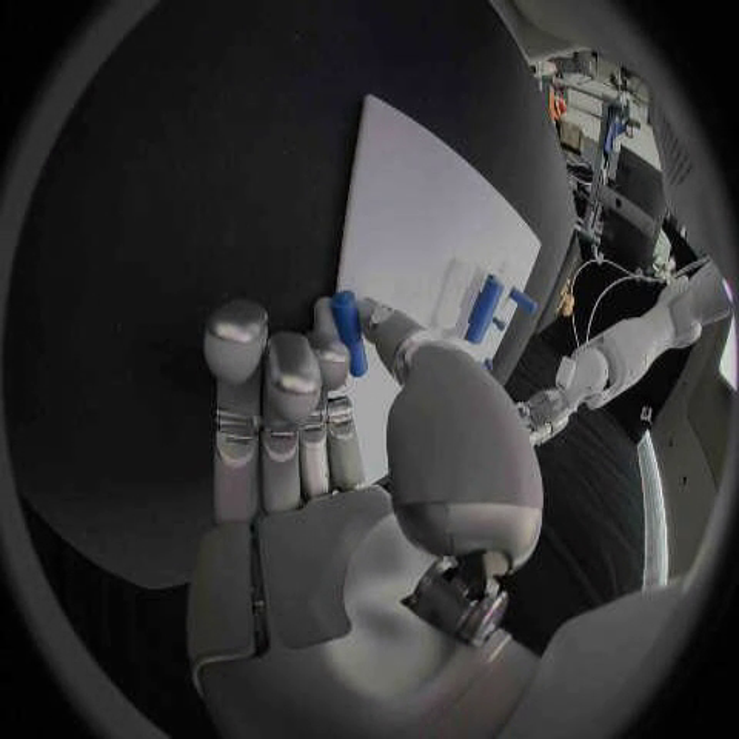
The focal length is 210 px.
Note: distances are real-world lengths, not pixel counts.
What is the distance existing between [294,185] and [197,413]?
131mm

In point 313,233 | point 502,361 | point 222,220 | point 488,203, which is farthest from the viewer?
point 502,361

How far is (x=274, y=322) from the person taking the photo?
0.385ft

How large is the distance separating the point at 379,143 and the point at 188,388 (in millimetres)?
160

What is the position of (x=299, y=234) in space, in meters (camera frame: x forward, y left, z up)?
(0.098, 0.034, 0.057)

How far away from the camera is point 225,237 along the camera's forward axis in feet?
0.258

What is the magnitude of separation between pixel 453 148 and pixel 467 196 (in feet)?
0.117

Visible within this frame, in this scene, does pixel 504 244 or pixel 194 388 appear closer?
pixel 194 388

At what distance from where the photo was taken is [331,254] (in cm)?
11.4

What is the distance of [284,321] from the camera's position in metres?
0.120

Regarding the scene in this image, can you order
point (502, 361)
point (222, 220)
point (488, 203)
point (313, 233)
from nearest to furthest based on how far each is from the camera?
point (222, 220) < point (313, 233) < point (488, 203) < point (502, 361)

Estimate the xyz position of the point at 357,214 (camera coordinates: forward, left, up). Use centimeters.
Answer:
(10.1, 0.3, 6.7)

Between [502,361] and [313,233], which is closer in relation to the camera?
[313,233]

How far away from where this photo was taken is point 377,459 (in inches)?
11.83

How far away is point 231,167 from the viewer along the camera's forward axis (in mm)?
63

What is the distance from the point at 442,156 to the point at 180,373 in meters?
0.199

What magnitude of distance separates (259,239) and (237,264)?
1.5 cm

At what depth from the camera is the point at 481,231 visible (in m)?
0.160

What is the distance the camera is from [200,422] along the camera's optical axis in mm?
120

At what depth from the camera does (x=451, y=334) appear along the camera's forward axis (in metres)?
0.223

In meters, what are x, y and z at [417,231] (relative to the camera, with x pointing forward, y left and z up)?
(0.127, -0.037, 0.075)

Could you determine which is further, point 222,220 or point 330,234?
point 330,234
